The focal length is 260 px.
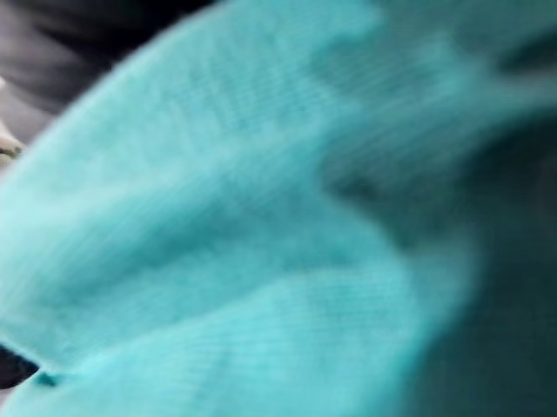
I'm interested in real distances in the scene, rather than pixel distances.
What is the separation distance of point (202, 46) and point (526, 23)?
0.069 meters

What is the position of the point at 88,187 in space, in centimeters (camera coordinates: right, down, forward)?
(-4.0, -0.7, 5.7)

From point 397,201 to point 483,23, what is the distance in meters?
0.041

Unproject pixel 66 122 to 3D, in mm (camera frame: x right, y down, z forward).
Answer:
(-46, -22, 58)

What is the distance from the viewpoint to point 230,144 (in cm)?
5.3

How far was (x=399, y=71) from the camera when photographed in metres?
0.052

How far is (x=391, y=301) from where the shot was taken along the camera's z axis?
1.97 inches

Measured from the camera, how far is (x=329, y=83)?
51mm

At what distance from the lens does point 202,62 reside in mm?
52

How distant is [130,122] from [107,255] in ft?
0.094

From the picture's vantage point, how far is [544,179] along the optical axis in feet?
0.172

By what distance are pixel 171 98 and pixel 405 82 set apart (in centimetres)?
4.7

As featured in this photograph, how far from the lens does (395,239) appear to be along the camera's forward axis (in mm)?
53

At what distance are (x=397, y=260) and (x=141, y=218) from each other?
0.051 m

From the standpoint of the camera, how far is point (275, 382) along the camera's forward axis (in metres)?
0.046

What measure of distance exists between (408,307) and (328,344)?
17 millimetres

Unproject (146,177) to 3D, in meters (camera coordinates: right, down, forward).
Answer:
(-0.025, -0.008, 0.054)

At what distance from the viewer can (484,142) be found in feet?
0.174
